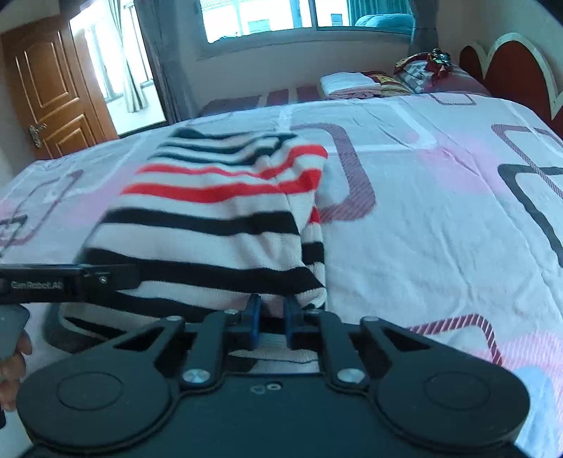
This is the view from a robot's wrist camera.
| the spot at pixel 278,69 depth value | 159.9 centimeters |
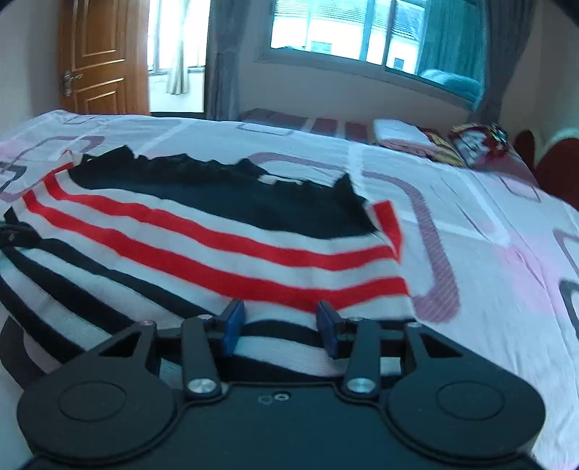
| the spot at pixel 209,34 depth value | 135.9 centimeters |
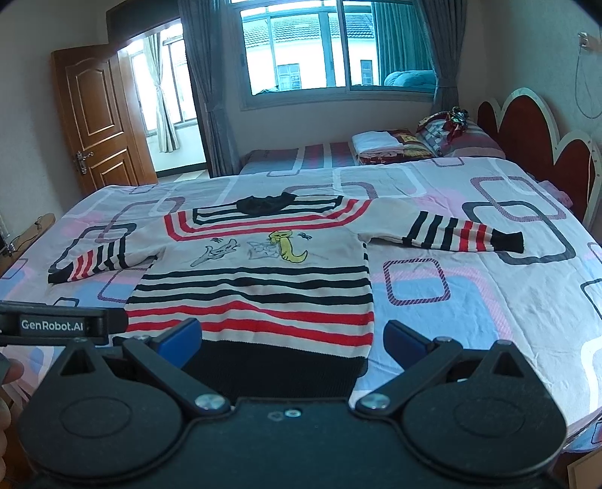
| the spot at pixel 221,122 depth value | 196.3 centimeters |
